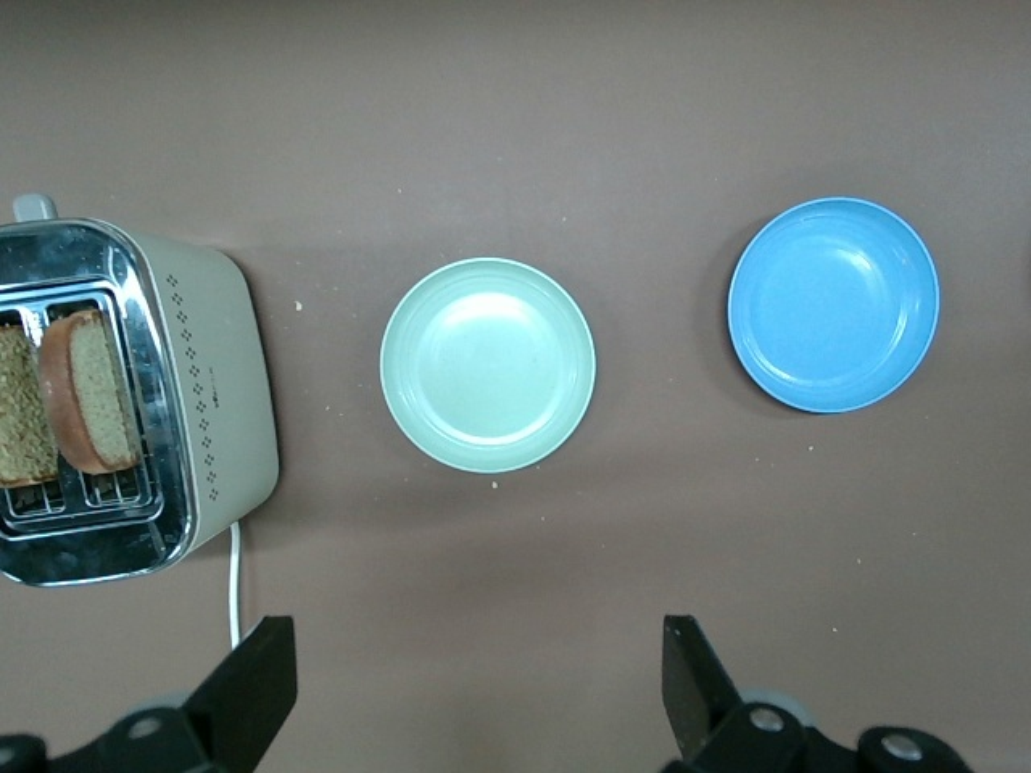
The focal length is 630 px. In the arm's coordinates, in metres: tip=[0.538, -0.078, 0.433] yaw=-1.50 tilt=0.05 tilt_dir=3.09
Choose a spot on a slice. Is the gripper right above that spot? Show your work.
Slice: at (81, 371)
Where the gripper would land: (512, 398)
Offset right in the image: about -0.264 m
Offset up in the image: about 0.051 m
Image right, in the arm's axes = (cos(yaw), sin(yaw)) = (cos(-1.50), sin(-1.50)) = (0.071, -0.997)
Image up, in the arm's axes = (-sin(yaw), cos(yaw)) = (0.997, 0.071)
Move = offset right * image right + offset up * image up = -0.264 * (0.071, -0.997) + 0.051 * (0.997, 0.071) = (0.032, 0.267) m
New position = tip + move = (0.538, -0.078) + (0.032, 0.267) = (0.570, 0.189) m
Distance to move = sqrt(0.032^2 + 0.267^2) = 0.269 m
Lined up (within 0.02 m)? 0.269 >= 0.02, so no
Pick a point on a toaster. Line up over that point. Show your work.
Toaster: at (173, 298)
Where the gripper would land: (512, 398)
Offset right in the image: about -0.235 m
Offset up in the image: about 0.096 m
Image right, in the arm's axes = (cos(yaw), sin(yaw)) = (cos(-1.50), sin(-1.50)) = (0.071, -0.997)
Image up, in the arm's axes = (-sin(yaw), cos(yaw)) = (0.997, 0.071)
Move = offset right * image right + offset up * image up = -0.235 * (0.071, -0.997) + 0.096 * (0.997, 0.071) = (0.079, 0.241) m
New position = tip + move = (0.538, -0.078) + (0.079, 0.241) = (0.617, 0.163) m
Distance to move = sqrt(0.079^2 + 0.241^2) = 0.254 m
Lined up already (within 0.02 m)? 0.254 >= 0.02, so no
